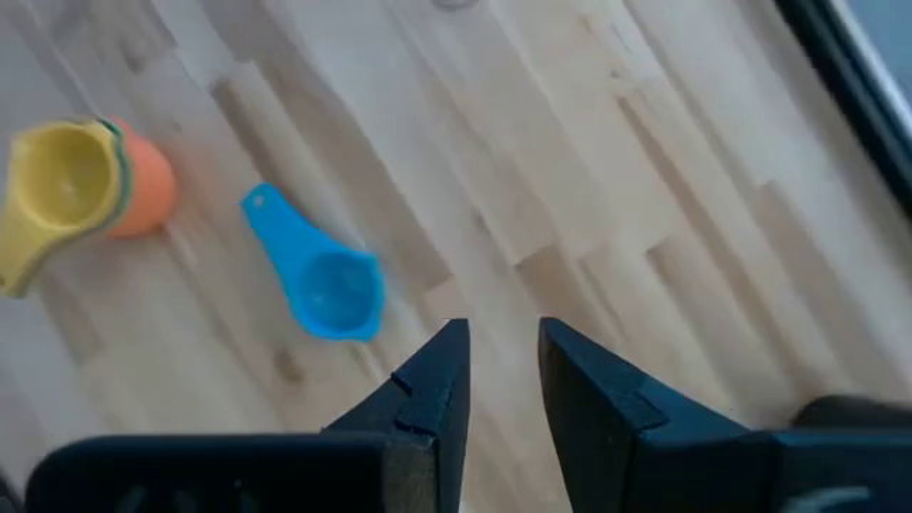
Horizontally speaking, is the light blue cup @ (331, 277) between the yellow cup @ (64, 180) and the right edge of the image?
a. yes b. no
a

To get the light blue cup @ (331, 277) sliding away from the yellow cup @ (64, 180), which side of it do I hit, right or left, camera view?
a. right b. left
b

